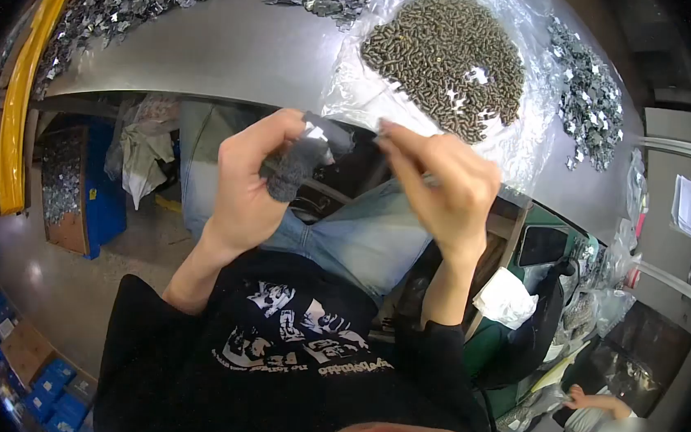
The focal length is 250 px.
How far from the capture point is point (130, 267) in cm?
96.9

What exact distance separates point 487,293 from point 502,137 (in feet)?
0.824

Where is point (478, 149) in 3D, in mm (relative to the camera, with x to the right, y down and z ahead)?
(174, -87, 290)

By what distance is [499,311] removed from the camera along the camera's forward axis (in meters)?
0.365

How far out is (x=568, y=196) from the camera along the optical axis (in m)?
0.347

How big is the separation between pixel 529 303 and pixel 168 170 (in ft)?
3.203

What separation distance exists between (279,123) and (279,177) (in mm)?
37

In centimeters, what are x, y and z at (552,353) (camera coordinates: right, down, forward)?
(53.7, 34.8, 40.8)

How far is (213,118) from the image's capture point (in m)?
0.390

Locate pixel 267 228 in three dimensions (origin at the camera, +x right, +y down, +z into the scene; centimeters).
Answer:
(-6.2, 0.9, 19.2)

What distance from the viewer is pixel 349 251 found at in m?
0.479

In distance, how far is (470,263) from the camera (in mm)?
239

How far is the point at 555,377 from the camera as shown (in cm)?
47.9

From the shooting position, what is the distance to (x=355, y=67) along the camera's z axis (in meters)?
0.253

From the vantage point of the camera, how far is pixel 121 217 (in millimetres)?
827
